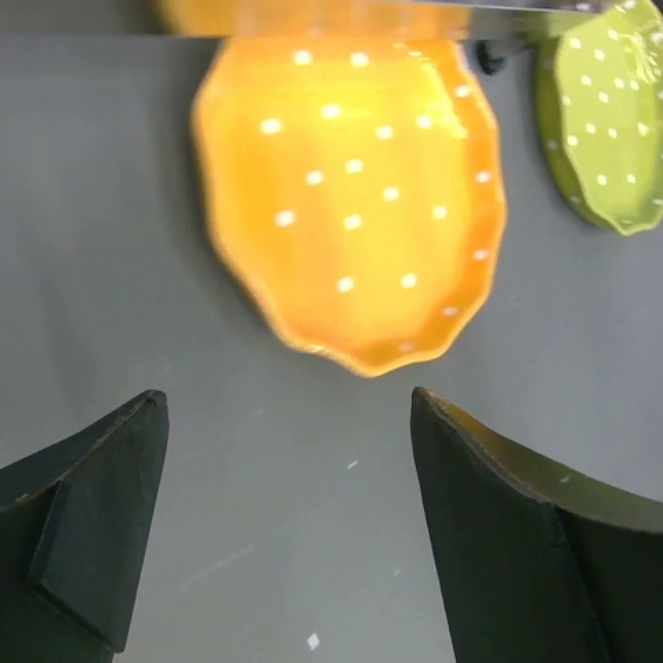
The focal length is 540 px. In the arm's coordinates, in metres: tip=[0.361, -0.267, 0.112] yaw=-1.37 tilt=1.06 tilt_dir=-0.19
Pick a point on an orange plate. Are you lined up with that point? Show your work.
Orange plate: at (348, 148)
Going straight down, the gripper lands at: (161, 390)
Offset right in the picture ≈ 0.089 m
Offset up in the picture ≈ 0.120 m
Picture right, in the arm's axes = (cos(yaw), sin(yaw)) = (cos(-1.37), sin(-1.37)) = (0.199, -0.980)
Picture up, in the arm's axes = (-sin(yaw), cos(yaw)) = (0.980, 0.199)
Move = offset right · picture right + offset up · picture up = 0.089 · (0.199, -0.980) + 0.120 · (0.980, 0.199) = (0.135, -0.063) m
Target = tip + move = (0.361, -0.267) + (0.135, -0.063) = (0.496, -0.330) m
Distance to move = √(0.135² + (-0.063)²) = 0.149 m
Lined up (within 0.02 m)? 0.149 ≥ 0.02, so no
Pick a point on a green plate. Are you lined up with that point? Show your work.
Green plate: at (609, 82)
Going straight down, the gripper lands at: (161, 390)
Offset right in the picture ≈ 0.355 m
Offset up in the picture ≈ 0.234 m
Picture right, in the arm's axes = (cos(yaw), sin(yaw)) = (cos(-1.37), sin(-1.37)) = (0.199, -0.980)
Picture up, in the arm's axes = (-sin(yaw), cos(yaw)) = (0.980, 0.199)
Move = offset right · picture right + offset up · picture up = 0.355 · (0.199, -0.980) + 0.234 · (0.980, 0.199) = (0.300, -0.301) m
Target = tip + move = (0.361, -0.267) + (0.300, -0.301) = (0.661, -0.568) m
Distance to move = √(0.300² + (-0.301)²) = 0.425 m
Lined up (within 0.02 m)? 0.425 ≥ 0.02, so no
